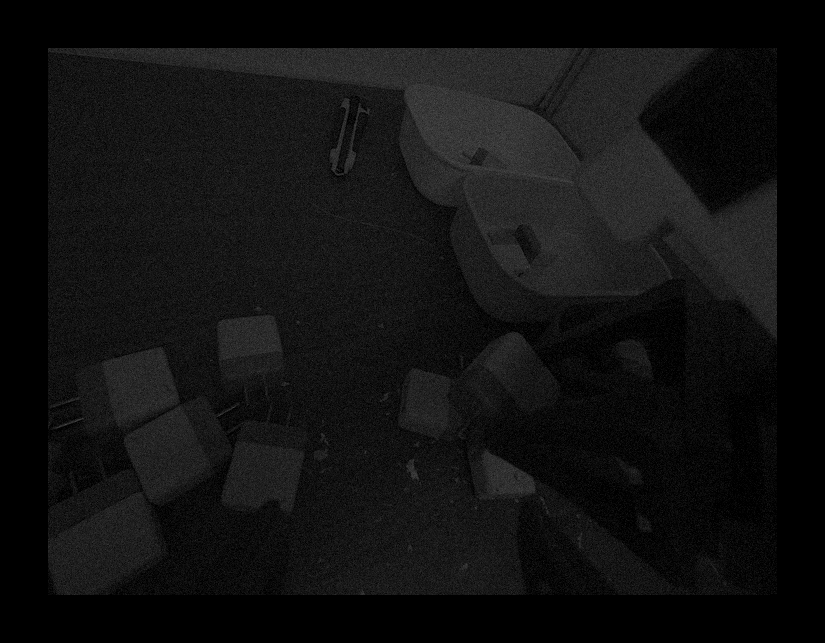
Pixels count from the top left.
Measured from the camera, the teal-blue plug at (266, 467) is 21.0 centimeters away.
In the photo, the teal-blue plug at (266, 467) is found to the left of the gripper.
